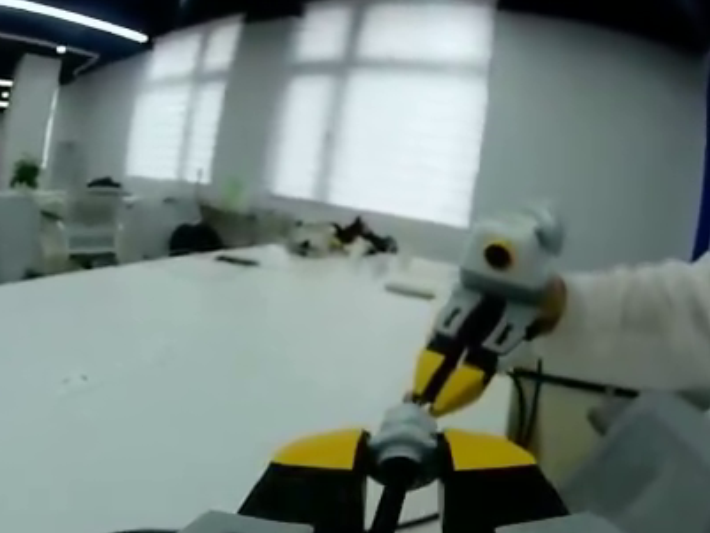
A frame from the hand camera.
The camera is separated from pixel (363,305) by 43.8 in.
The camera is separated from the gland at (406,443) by 3.9 in.
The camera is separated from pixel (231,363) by 25.1 in.
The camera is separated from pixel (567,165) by 81.0 in.
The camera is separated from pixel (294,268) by 57.9 in.
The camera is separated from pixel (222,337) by 29.2 in.
